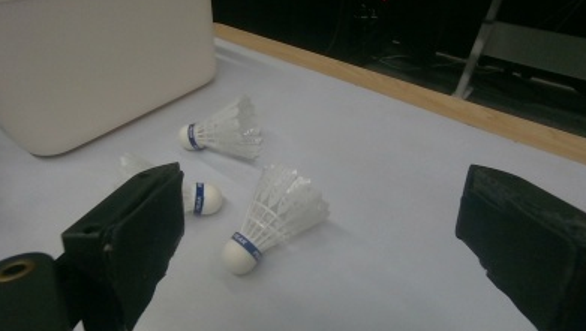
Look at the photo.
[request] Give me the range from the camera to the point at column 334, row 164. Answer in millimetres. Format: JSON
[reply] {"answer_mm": 331}
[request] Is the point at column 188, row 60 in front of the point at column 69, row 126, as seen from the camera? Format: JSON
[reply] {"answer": false}
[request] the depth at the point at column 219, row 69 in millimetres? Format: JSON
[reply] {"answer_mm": 475}
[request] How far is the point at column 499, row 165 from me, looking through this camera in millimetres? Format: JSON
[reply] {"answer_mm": 338}
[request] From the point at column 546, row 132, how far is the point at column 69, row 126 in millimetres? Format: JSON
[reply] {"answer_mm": 549}
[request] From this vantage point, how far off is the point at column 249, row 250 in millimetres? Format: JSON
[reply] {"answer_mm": 224}
